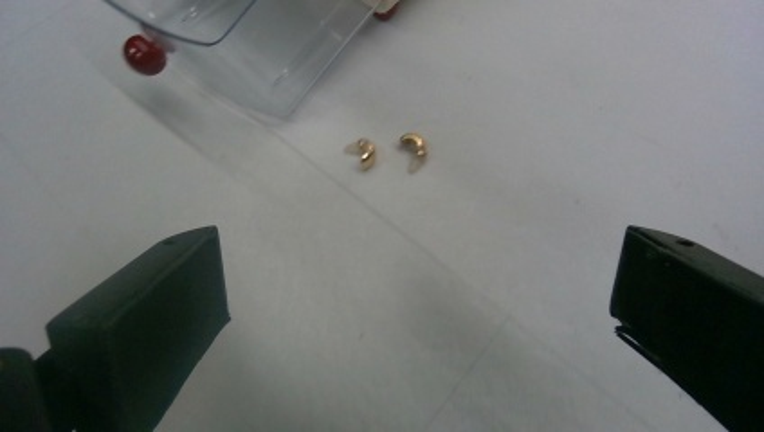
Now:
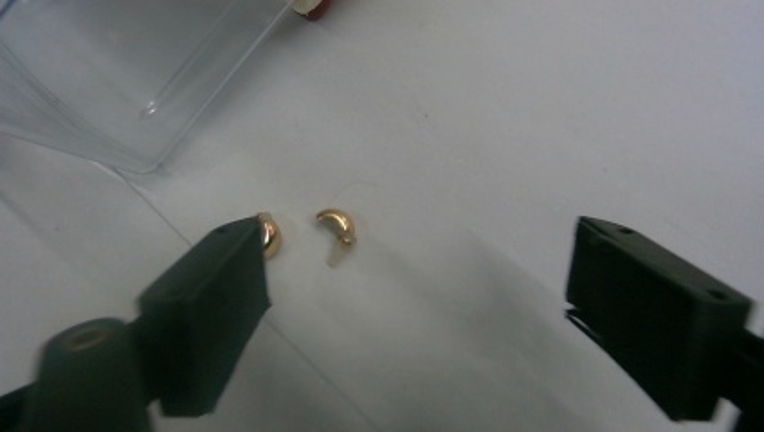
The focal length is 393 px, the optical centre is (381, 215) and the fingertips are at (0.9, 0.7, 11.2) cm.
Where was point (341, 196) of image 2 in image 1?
[415, 128]
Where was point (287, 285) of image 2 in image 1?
[381, 186]
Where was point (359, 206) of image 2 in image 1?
[427, 135]
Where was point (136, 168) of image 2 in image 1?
[271, 118]
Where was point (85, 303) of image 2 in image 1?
[246, 200]
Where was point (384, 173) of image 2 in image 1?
[443, 113]
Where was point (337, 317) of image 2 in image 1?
[417, 204]
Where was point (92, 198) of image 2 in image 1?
[243, 137]
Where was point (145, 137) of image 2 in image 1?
[276, 99]
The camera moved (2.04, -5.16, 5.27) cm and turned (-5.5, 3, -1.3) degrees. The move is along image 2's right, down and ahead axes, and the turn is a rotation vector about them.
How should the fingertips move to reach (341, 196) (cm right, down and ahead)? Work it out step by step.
In image 1: (415, 128)
Lens distortion: small
Corrected for the turn = (415, 128) rotated by (5.5, -3, 1.3) degrees = (397, 88)
Shift in y = 88 - 196 = -108 px
Pixels from centre = 88 - 215 = -127 px
Depth = (focal length · move down - pixels from centre · move ahead) / shift = (393 · (-5.16) - (-127) · 5.27) / (-108) = (-2027.88 - (-669.29)) / (-108) = -1358.59 / (-108) = 12.6 cm
Right of the camera = (x - centre x) · depth / focal length = (341 - 381) · 12.6 / 393 = -1.3 cm
Down from the camera = (y - centre y) · depth / focal length = (196 - 215) · 12.6 / 393 = -0.6 cm
Offset = (right, down, depth) - fingertips = (-1.3, -0.6, 12.6) - (0.9, 0.7, 11.2) = (-2.2, -1.3, 1.4) cm
Would the fingertips close on that exact spot? no
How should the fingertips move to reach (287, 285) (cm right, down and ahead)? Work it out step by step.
In image 1: (381, 186)
Lens distortion: small
Corrected for the turn = (381, 186) rotated by (5.5, -3, 1.3) degrees = (361, 147)
Shift in y = 147 - 285 = -138 px
Pixels from centre = 147 - 215 = -68 px
Depth = (focal length · move down - pixels from centre · move ahead) / shift = (393 · (-5.16) - (-68) · 5.27) / (-138) = (-2027.88 - (-358.36)) / (-138) = -1669.52 / (-138) = 12.1 cm
Right of the camera = (x - centre x) · depth / focal length = (287 - 381) · 12.1 / 393 = -2.9 cm
Down from the camera = (y - centre y) · depth / focal length = (285 - 215) · 12.1 / 393 = 2.2 cm
Offset = (right, down, depth) - fingertips = (-2.9, 2.2, 12.1) - (0.9, 0.7, 11.2) = (-3.8, 1.5, 0.9) cm
Would the fingertips close on that exact spot? maybe
